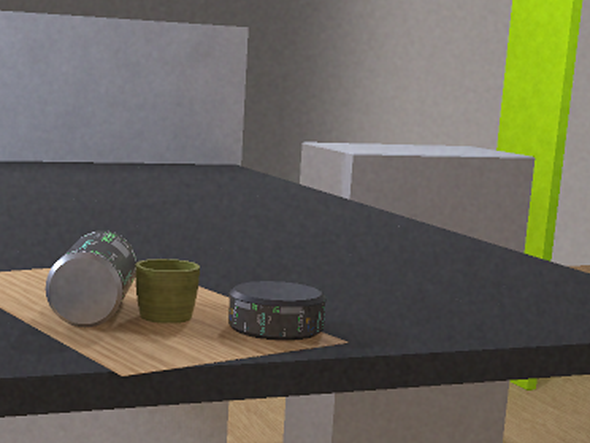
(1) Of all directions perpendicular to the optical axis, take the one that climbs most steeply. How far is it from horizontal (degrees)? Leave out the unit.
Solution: 82
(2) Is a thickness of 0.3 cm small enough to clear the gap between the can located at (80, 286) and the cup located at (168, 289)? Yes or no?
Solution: Yes.
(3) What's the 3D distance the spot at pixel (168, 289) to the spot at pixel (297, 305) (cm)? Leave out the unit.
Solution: 11.6
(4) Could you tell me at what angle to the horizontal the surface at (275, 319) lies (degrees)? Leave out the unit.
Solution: 90
